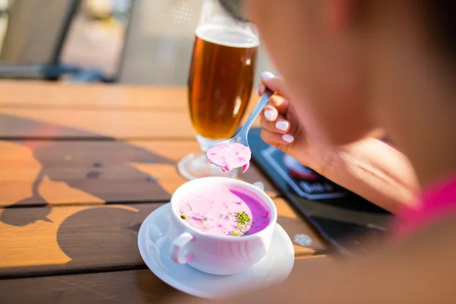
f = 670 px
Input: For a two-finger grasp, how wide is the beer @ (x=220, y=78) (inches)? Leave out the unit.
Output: 3.3
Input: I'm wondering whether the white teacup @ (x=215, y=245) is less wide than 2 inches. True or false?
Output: False.
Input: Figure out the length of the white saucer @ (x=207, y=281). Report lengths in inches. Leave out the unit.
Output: 6.1
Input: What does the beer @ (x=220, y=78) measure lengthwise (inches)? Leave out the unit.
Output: 5.8
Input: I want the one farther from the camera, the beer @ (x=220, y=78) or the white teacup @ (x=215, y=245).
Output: beer
